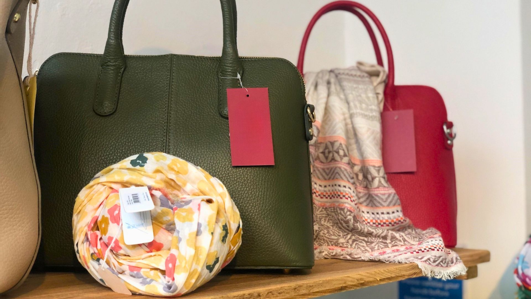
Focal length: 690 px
the small paper tag at pixel 250,127 → the rolled yellow floral scarf at pixel 174,225 length:
15.3 cm
deeper object, the beige patterned scarf at pixel 362,181 vs the rolled yellow floral scarf at pixel 174,225:
the beige patterned scarf
the small paper tag at pixel 250,127-to-spot at pixel 332,123 depth gap:
23.8 cm
the beige patterned scarf at pixel 362,181 / the white barcode label at pixel 136,199 distance:
43.4 cm
distance camera to the spot at pixel 132,82:
80.7 cm
the spot at pixel 64,71 to the spot at pixel 88,236 depth separation:
11.2 cm
the white barcode label at pixel 136,199 depth estimate:
67.5 cm
est. distance the spot at pixel 332,123 to the spot at pixel 88,236:
44.9 cm
